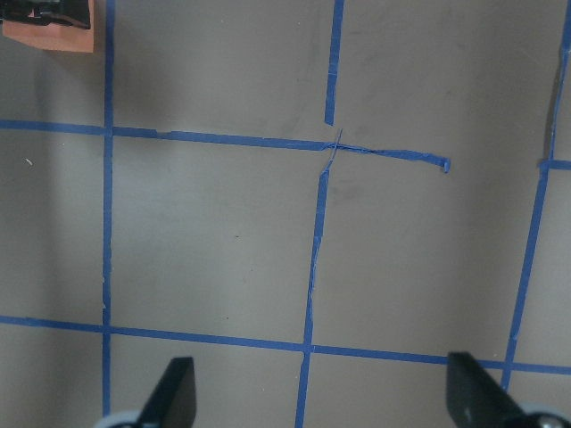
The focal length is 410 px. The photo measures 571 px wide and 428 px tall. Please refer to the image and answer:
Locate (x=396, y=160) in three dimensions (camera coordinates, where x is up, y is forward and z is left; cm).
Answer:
(6.1, 45.1, -12.0)

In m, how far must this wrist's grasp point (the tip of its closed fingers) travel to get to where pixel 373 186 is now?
0.321

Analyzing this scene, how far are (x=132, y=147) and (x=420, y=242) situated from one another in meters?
0.340

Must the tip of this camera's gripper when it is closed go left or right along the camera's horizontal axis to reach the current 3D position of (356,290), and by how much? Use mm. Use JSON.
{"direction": "right", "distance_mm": 68}

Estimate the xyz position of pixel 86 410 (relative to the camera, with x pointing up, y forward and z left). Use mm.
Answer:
(-246, 520, 252)

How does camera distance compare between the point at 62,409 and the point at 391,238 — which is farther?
the point at 62,409

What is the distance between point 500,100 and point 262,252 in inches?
11.96

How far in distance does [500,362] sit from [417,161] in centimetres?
25.7

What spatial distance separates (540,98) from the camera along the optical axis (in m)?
0.434

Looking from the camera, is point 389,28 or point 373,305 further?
point 373,305

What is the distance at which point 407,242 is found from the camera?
1.529ft

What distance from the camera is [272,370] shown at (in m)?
0.499

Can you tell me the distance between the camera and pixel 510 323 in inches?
18.75

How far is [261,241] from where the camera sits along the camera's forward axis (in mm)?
474

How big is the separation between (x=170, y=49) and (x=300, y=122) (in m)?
0.159

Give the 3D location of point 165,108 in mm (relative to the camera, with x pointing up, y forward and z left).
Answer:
(118, 454, 133)

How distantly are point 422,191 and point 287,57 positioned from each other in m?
0.205

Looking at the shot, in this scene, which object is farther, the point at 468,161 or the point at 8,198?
the point at 8,198

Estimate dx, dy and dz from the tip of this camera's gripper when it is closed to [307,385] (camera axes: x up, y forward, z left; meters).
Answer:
(-0.148, 0.340, -0.013)

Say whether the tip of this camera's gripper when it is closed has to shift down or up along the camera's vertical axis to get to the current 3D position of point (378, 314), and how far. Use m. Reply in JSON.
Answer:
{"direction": "down", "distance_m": 0.057}

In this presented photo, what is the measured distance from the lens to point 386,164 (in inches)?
17.82

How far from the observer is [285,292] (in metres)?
0.483

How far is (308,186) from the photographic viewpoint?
1.512 feet

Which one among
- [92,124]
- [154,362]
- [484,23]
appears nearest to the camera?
[484,23]

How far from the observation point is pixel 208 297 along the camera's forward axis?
0.488 metres

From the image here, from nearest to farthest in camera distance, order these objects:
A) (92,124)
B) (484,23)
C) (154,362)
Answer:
(484,23)
(92,124)
(154,362)

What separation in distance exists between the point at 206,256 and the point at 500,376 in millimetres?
374
